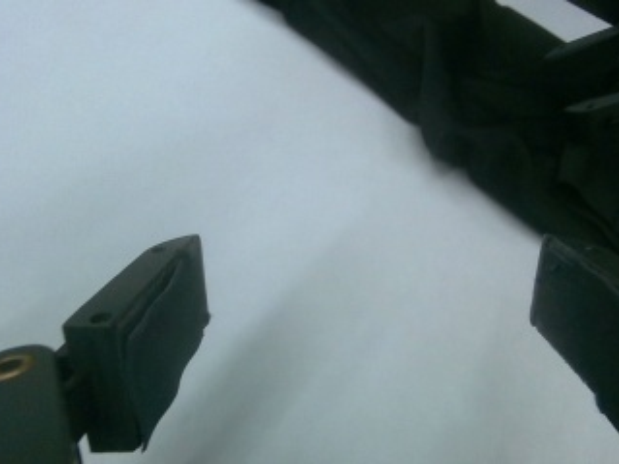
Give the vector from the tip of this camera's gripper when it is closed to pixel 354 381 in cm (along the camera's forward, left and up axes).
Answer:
(3.2, -0.1, -4.4)

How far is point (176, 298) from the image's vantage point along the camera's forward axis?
8.3 cm

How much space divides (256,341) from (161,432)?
3.9 cm

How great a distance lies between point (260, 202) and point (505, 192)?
128 mm

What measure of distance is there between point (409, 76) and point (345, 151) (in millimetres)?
79

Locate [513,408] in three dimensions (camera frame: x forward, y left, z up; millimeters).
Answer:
(150, -75, -65)

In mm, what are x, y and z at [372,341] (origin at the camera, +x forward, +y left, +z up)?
(155, -23, -40)

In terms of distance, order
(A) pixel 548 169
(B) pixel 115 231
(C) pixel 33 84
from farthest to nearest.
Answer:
(A) pixel 548 169 > (C) pixel 33 84 > (B) pixel 115 231

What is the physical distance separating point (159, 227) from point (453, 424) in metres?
0.129

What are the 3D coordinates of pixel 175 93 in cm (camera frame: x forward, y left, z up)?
(21.0, 6.6, 6.8)

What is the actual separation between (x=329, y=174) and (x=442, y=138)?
68 millimetres

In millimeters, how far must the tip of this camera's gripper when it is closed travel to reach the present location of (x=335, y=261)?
59

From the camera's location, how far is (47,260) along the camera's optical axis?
149 millimetres

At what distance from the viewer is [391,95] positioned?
0.246 meters

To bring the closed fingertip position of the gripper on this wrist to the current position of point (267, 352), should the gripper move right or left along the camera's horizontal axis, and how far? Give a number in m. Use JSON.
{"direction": "left", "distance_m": 0.029}

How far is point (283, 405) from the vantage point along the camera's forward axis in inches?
5.35

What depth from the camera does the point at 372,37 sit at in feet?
0.882

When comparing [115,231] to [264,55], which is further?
[264,55]

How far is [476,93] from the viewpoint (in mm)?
266

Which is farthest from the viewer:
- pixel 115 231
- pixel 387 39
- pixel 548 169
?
pixel 387 39

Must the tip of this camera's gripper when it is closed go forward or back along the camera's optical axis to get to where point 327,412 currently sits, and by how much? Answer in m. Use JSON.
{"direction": "forward", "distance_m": 0.024}

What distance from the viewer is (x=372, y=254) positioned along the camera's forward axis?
0.178 meters

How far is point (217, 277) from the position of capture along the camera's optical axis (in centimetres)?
15.7

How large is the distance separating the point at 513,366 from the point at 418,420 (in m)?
0.048

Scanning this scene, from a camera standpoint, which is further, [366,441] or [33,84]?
[33,84]

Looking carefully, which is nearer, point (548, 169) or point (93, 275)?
point (93, 275)

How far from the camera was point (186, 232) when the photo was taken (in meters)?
0.166
